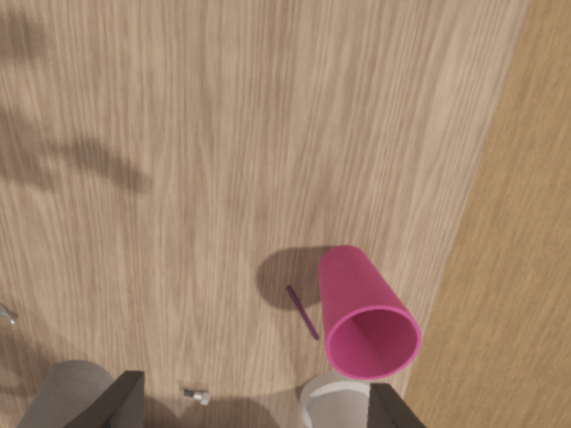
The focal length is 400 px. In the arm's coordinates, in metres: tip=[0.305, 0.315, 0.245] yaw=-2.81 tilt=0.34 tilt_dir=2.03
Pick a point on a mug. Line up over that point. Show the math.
Mug: at (53, 409)
Going straight down, the gripper lands at: (254, 159)
Error right in the picture ≈ -0.176 m
Error up in the picture ≈ -0.224 m
Picture right, in the arm's axes = (cos(yaw), sin(yaw)) = (cos(-2.81), sin(-2.81)) = (-0.946, -0.326)
Picture up, in the arm's axes = (-sin(yaw), cos(yaw)) = (0.326, -0.946)
Move = error right * picture right + error up * picture up = -0.176 * (-0.946, -0.326) + (-0.224) * (0.326, -0.946) = (0.093, 0.269) m
Target = tip + move = (0.305, 0.315) + (0.093, 0.269) = (0.398, 0.584) m
Length of the move = sqrt(0.093^2 + 0.269^2) = 0.285 m
Lined up before the move (within 0.02 m)? 0.285 >= 0.02, so no
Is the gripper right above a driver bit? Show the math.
Driver bit: at (303, 312)
Going straight down, the gripper lands at: (254, 159)
Error right in the picture ≈ 0.054 m
Error up in the picture ≈ -0.152 m
Picture right, in the arm's axes = (cos(yaw), sin(yaw)) = (cos(-2.81), sin(-2.81)) = (-0.946, -0.326)
Picture up, in the arm's axes = (-sin(yaw), cos(yaw)) = (0.326, -0.946)
Move = error right * picture right + error up * picture up = 0.054 * (-0.946, -0.326) + (-0.152) * (0.326, -0.946) = (-0.101, 0.126) m
Target = tip + move = (0.305, 0.315) + (-0.101, 0.126) = (0.204, 0.441) m
Length of the move = sqrt((-0.101)^2 + 0.126^2) = 0.161 m
Lined up (within 0.02 m)? 0.161 >= 0.02, so no
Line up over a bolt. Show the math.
Bolt: at (197, 395)
Going straight down, the gripper lands at: (254, 159)
Error right in the picture ≈ -0.053 m
Error up in the picture ≈ -0.264 m
Picture right, in the arm's axes = (cos(yaw), sin(yaw)) = (cos(-2.81), sin(-2.81)) = (-0.946, -0.326)
Picture up, in the arm's axes = (-sin(yaw), cos(yaw)) = (0.326, -0.946)
Move = error right * picture right + error up * picture up = -0.053 * (-0.946, -0.326) + (-0.264) * (0.326, -0.946) = (-0.036, 0.267) m
Target = tip + move = (0.305, 0.315) + (-0.036, 0.267) = (0.269, 0.582) m
Length of the move = sqrt((-0.036)^2 + 0.267^2) = 0.269 m
Lined up before the move (within 0.02 m)? 0.269 >= 0.02, so no
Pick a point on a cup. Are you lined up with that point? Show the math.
Cup: at (367, 332)
Going straight down, the gripper lands at: (254, 159)
Error right in the picture ≈ 0.099 m
Error up in the picture ≈ -0.127 m
Picture right, in the arm's axes = (cos(yaw), sin(yaw)) = (cos(-2.81), sin(-2.81)) = (-0.946, -0.326)
Picture up, in the arm's axes = (-sin(yaw), cos(yaw)) = (0.326, -0.946)
Move = error right * picture right + error up * picture up = 0.099 * (-0.946, -0.326) + (-0.127) * (0.326, -0.946) = (-0.135, 0.088) m
Target = tip + move = (0.305, 0.315) + (-0.135, 0.088) = (0.170, 0.403) m
Length of the move = sqrt((-0.135)^2 + 0.088^2) = 0.161 m
Lined up (within 0.02 m)? 0.161 >= 0.02, so no
